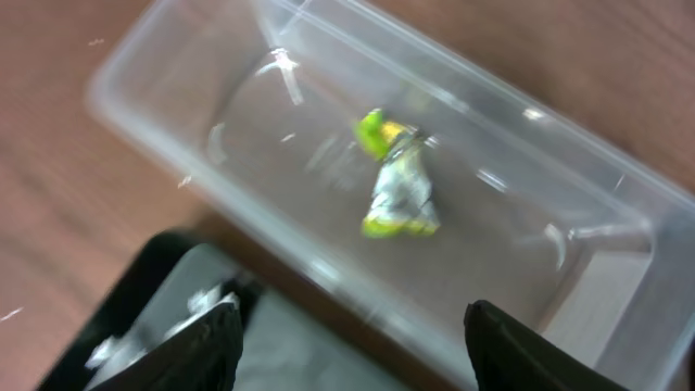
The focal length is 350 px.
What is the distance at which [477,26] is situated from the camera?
0.296 meters

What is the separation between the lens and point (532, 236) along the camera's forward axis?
26.1 centimetres

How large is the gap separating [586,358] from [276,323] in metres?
0.196

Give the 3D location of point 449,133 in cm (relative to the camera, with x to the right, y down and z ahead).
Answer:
(7.0, -4.5, 25.1)

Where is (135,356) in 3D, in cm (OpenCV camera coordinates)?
(-16.0, 11.9, 25.9)

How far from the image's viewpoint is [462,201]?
0.881 ft

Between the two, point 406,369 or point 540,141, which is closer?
point 540,141

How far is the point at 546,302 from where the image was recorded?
0.253 metres

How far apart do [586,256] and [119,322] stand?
33.6cm

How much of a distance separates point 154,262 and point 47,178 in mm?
135

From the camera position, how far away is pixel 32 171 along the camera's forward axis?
0.955 ft

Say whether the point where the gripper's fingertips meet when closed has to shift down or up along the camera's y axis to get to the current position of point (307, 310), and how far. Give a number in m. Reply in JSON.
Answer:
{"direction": "down", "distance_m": 0.050}

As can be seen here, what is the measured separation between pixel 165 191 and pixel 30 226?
11.4 cm

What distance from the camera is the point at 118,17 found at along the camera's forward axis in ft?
1.028

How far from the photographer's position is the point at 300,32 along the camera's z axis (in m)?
0.252

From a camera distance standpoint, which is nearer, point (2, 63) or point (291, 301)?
point (291, 301)

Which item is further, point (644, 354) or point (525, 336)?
point (644, 354)

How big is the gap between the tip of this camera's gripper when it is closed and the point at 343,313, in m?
0.171

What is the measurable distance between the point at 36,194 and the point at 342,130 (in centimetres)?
25.7

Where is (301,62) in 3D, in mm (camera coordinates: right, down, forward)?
(-41, -111, 291)

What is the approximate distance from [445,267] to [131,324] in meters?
0.238

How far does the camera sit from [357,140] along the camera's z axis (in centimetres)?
28.1

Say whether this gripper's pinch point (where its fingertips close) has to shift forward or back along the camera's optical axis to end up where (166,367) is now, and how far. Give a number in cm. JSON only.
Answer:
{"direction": "back", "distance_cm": 3.5}

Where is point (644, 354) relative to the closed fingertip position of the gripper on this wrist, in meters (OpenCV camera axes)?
(0.140, 0.041, 0.070)

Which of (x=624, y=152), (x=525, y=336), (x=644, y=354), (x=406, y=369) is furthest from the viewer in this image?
(x=624, y=152)

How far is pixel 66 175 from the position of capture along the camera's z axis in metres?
0.289

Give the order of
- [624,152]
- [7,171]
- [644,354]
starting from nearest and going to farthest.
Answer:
[644,354] < [624,152] < [7,171]
